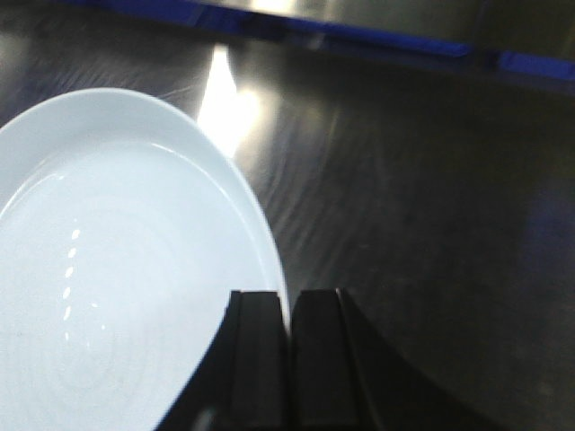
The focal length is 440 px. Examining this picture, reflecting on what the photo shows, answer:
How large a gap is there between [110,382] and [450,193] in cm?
22.4

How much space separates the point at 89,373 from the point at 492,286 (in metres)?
0.210

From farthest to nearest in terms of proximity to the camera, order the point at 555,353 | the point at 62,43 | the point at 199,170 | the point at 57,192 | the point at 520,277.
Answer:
1. the point at 62,43
2. the point at 520,277
3. the point at 555,353
4. the point at 57,192
5. the point at 199,170

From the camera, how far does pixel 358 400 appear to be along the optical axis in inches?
2.99

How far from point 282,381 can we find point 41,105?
0.143 m

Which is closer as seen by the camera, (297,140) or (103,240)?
(103,240)

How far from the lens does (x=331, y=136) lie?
12.87 inches

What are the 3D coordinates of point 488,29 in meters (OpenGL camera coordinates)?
(0.120, 0.103, -0.271)

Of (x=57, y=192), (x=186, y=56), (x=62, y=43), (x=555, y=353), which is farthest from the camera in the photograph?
(x=62, y=43)

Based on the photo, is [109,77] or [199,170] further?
[109,77]

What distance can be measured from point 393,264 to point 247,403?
0.210 metres

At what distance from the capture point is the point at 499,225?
0.901 ft

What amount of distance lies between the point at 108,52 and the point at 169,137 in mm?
326

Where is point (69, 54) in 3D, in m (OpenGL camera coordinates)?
(-0.216, 0.146, -0.447)

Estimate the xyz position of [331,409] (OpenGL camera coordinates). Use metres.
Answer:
(0.007, -0.035, -0.077)

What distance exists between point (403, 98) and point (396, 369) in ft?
0.918

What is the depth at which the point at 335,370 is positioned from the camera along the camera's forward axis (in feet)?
0.278

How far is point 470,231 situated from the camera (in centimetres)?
27.6

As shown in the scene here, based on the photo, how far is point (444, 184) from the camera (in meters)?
0.294

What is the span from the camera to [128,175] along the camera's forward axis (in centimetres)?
17.6

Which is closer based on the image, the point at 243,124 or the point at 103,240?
the point at 103,240

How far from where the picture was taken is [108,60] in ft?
1.406

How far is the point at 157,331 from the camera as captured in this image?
157 mm
